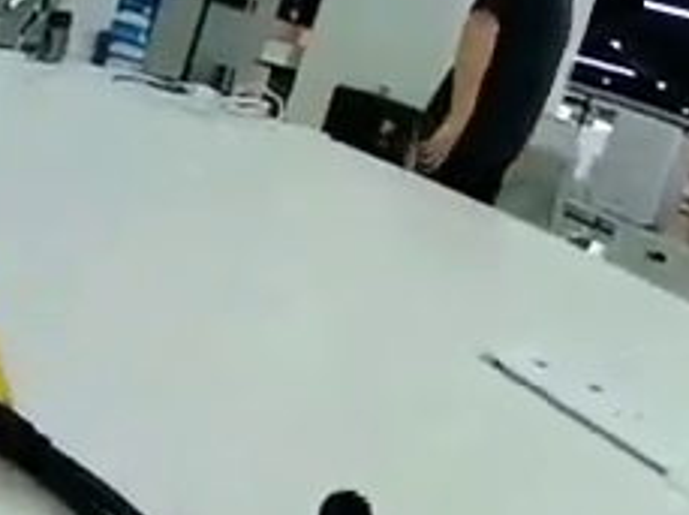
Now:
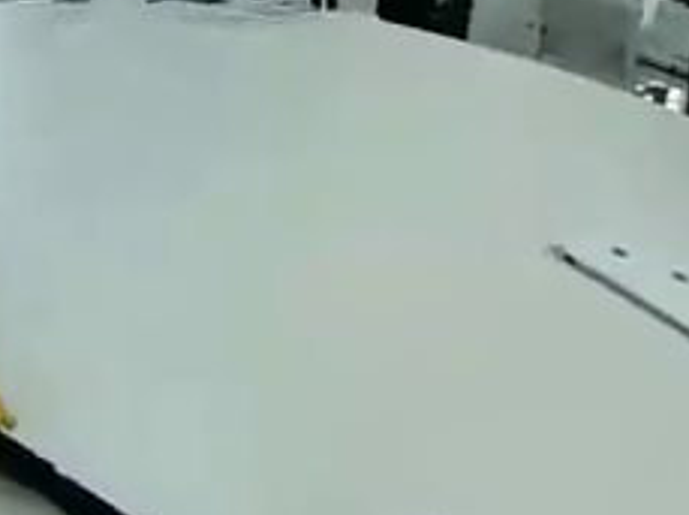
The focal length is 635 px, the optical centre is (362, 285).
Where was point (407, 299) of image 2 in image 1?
[358, 375]
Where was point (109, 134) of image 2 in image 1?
[85, 189]
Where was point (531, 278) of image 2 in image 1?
[462, 376]
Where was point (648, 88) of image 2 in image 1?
[572, 239]
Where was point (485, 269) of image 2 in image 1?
[426, 362]
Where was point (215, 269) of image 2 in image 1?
[188, 323]
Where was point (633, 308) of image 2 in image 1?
[553, 410]
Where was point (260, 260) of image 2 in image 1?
[228, 323]
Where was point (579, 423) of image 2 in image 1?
[508, 489]
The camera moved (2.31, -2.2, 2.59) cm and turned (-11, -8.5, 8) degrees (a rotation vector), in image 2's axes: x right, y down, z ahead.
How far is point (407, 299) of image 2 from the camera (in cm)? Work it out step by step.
In image 1: (358, 375)
Lens distortion: small
With the camera's turn undone = (358, 375) rotated by (11, 8.5, -8) degrees = (457, 246)
Disparity in y = 246 - 299 = -53 px
Pixels from centre = 246 - 285 = -39 px
Depth = (focal length × move down - pixels from centre × move ahead) / disparity = (635 × (-2.2) - (-39) × 2.59) / (-53) = (-1397 - (-101.01)) / (-53) = -1295.99 / (-53) = 24.5 cm
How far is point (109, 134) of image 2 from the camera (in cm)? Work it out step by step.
In image 1: (85, 189)
Lens distortion: too large to triangulate
Depth by eye ≈ 38.4 cm
